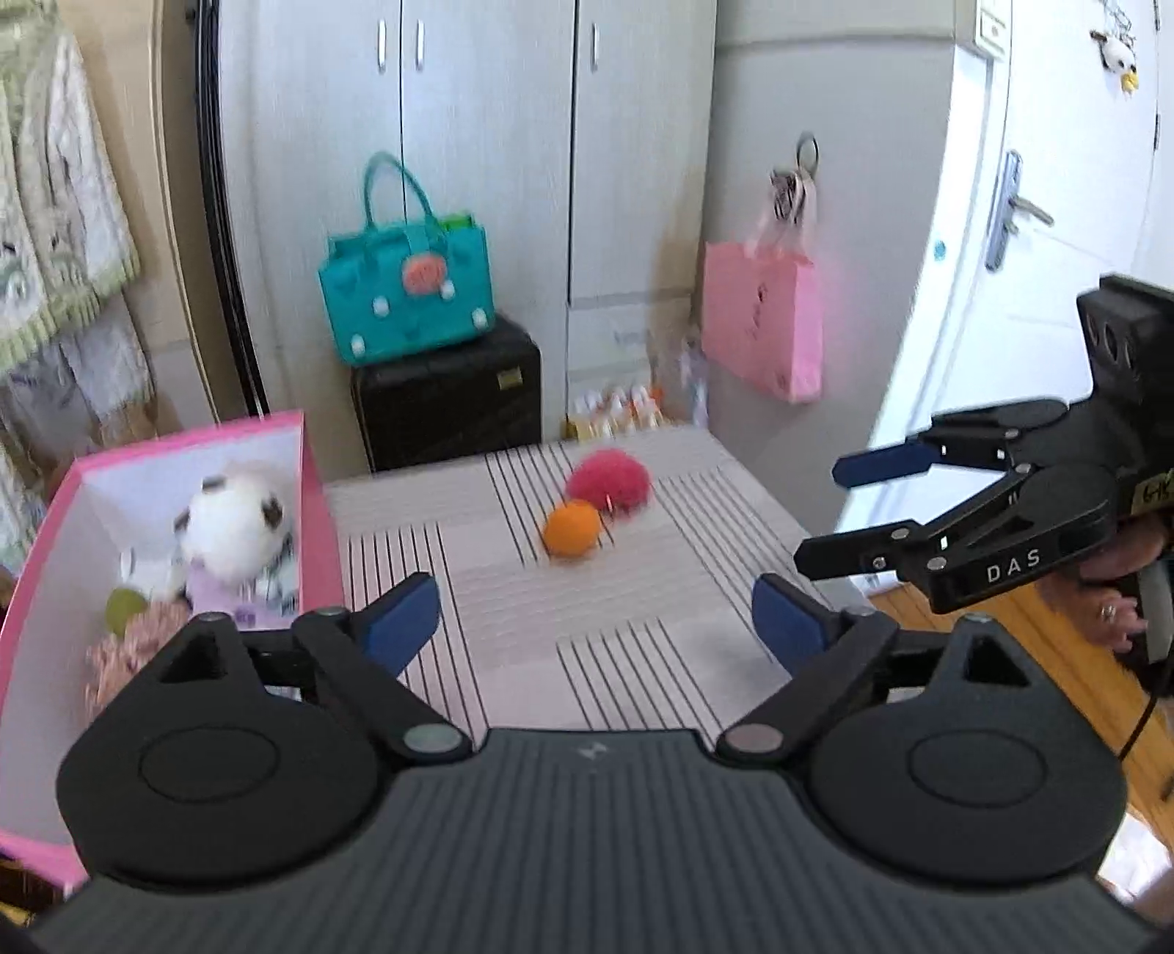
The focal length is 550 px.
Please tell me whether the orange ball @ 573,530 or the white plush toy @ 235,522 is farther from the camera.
The orange ball.
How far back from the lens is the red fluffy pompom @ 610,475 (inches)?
17.0 in.
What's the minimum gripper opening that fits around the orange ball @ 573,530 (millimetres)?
43 mm.
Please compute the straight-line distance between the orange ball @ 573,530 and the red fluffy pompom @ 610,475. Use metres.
0.065 m.
